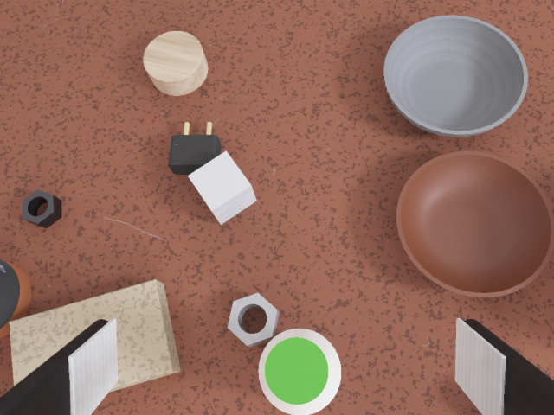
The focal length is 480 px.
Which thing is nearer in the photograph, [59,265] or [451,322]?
[451,322]

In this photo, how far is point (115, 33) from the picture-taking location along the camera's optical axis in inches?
17.71

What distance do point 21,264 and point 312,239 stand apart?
0.762ft

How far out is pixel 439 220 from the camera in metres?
0.362

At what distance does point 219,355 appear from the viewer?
0.347 meters

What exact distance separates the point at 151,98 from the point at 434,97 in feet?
0.793

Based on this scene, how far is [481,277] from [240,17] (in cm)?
30.6

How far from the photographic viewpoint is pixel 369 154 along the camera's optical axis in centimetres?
38.8

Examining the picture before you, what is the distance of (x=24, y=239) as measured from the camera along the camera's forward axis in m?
0.389

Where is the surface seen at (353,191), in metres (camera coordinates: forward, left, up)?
(0.379, -0.060, 0.013)

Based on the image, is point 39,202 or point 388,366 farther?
point 39,202

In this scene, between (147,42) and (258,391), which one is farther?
(147,42)

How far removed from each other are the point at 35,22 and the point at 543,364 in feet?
1.708

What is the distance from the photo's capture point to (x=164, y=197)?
1.283 ft

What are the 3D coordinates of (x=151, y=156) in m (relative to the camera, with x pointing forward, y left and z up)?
(0.404, 0.105, 0.043)

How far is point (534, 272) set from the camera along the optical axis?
32.2 cm

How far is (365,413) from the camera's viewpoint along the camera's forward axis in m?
0.326
